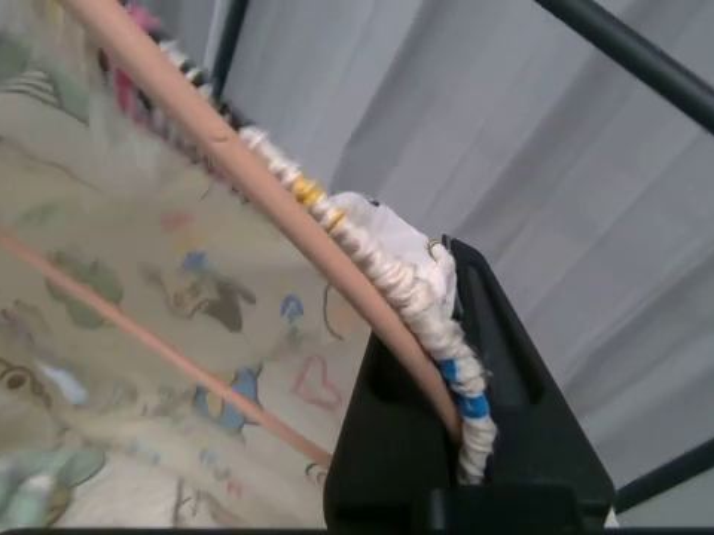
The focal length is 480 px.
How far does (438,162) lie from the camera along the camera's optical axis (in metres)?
1.264

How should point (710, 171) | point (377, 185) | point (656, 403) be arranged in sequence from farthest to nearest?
point (377, 185) → point (656, 403) → point (710, 171)

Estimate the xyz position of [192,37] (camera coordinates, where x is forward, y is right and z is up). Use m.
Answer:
(1.720, -0.567, 0.798)

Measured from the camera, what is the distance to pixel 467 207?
4.082ft

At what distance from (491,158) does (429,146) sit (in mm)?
181

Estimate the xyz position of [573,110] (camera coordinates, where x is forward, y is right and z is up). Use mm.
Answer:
(1001, 463, 336)

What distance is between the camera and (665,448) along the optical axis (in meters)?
1.034

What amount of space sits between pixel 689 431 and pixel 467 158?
80.6cm

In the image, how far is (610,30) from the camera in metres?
0.518

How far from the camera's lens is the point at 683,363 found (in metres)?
0.972

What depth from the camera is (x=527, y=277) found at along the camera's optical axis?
3.936 feet

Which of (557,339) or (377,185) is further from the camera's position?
(377,185)

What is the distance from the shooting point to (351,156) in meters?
1.419

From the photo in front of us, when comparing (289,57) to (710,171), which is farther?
(289,57)

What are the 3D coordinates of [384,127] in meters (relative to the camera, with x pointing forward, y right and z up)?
(1.327, 0.076, 0.386)

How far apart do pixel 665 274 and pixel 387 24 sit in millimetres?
880

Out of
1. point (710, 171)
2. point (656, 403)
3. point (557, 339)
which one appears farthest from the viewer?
point (557, 339)

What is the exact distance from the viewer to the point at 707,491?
3.272 ft

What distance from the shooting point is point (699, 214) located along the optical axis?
90.4 centimetres

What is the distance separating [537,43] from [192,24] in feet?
4.006

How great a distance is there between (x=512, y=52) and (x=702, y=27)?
1.197ft

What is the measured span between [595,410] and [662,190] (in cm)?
53.8

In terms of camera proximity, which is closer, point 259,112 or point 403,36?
point 403,36
